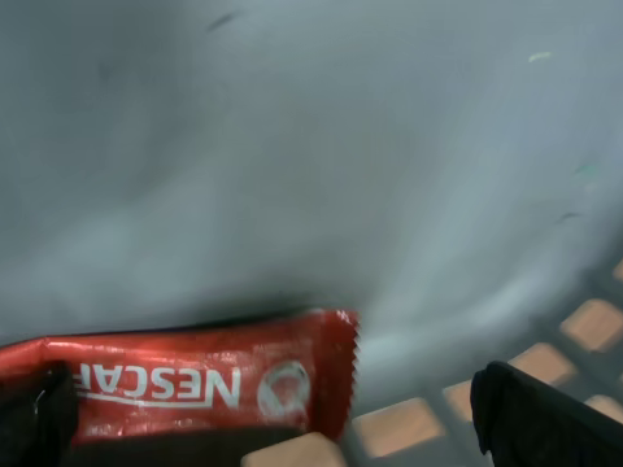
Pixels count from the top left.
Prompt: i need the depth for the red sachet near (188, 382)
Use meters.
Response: About 0.098m

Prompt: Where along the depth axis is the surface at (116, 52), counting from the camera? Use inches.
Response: About 2.6in

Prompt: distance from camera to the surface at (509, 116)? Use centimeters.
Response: About 10.6cm

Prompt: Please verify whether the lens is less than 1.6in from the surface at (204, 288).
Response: No

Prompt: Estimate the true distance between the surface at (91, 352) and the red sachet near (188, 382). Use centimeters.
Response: About 2.3cm

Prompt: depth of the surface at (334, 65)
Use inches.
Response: About 3.1in

